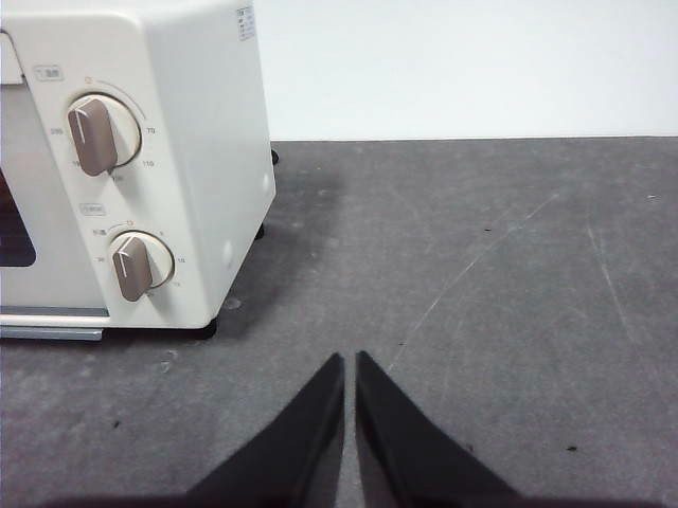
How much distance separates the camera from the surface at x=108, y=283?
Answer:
About 28.3 cm.
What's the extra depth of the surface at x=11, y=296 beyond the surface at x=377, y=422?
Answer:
About 21.6 cm.
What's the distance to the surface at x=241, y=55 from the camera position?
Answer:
About 34.3 cm.
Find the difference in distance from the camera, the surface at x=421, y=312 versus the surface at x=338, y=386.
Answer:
About 24.9 cm.
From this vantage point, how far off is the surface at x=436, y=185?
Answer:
About 55.3 cm.
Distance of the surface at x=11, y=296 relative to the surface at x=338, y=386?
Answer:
About 28.9 cm.
